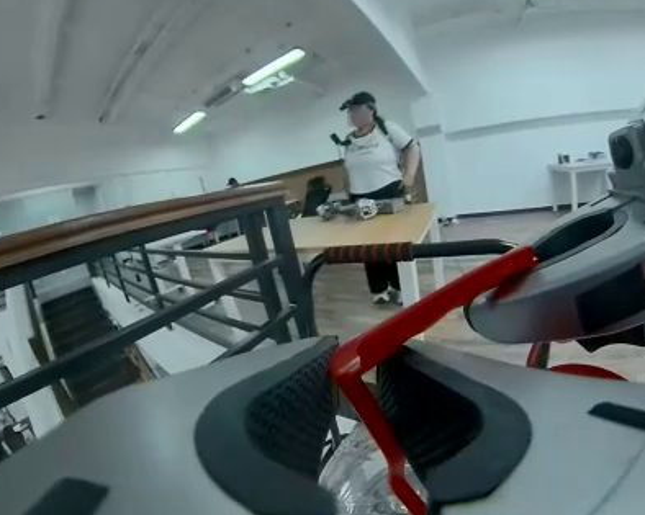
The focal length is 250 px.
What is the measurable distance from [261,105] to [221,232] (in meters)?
3.351

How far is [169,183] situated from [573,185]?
24.650ft

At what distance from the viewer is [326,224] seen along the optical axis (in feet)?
4.608

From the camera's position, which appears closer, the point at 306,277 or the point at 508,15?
the point at 306,277

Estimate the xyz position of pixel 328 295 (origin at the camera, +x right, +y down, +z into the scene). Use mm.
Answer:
(51, 352, 2327)

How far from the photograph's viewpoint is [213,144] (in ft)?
20.228

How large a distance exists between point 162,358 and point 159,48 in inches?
153.42

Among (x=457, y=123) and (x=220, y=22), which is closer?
(x=220, y=22)

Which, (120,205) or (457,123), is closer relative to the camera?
(457,123)

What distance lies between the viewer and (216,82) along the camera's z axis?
391.9 cm

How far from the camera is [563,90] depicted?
211.1 centimetres

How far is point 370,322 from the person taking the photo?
1730 mm

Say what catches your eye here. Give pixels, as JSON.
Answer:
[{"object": "red handle", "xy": [382, 425]}]

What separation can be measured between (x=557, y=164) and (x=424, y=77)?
2.515 meters

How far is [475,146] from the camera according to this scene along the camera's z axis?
10.636 ft

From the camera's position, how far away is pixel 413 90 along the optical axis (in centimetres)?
295.4

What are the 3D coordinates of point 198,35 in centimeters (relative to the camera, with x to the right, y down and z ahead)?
(-184.1, -299.1, 247.4)

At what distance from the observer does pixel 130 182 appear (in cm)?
460.6
